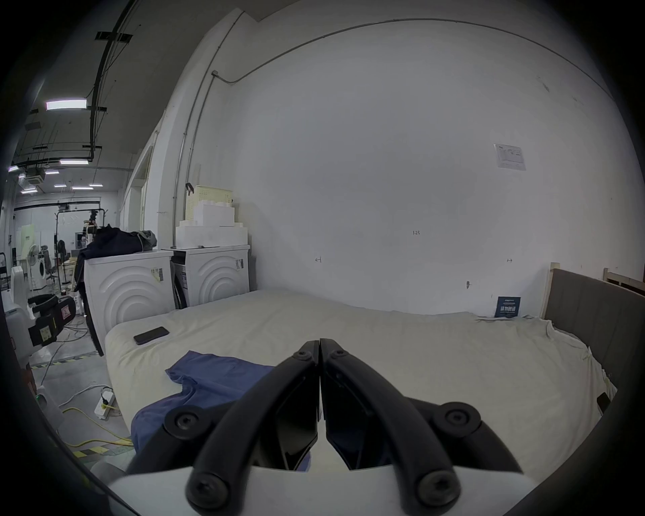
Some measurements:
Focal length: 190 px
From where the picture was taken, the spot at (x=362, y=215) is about 118.2 cm away.
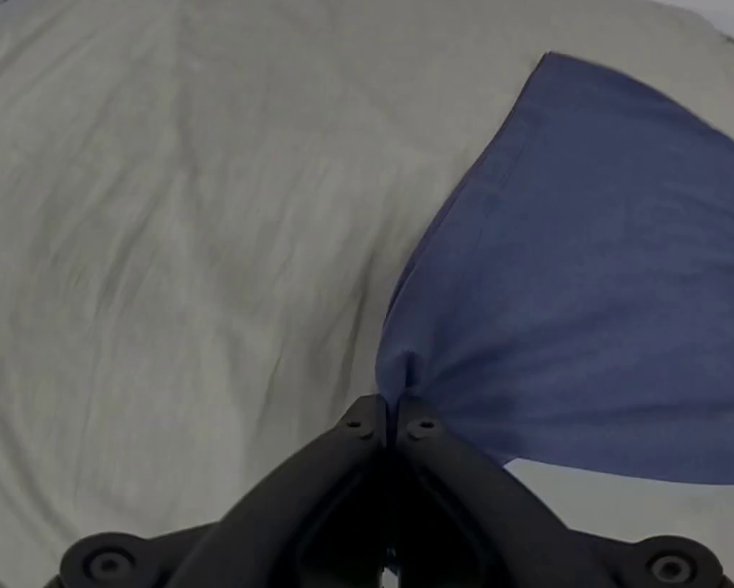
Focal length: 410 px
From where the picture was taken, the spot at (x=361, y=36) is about 35.4 cm away.
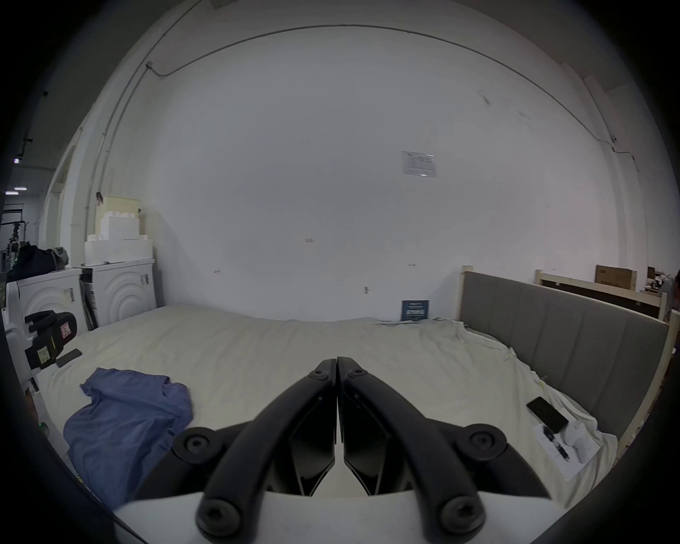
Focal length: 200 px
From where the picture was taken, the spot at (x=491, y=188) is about 108.8 cm away.
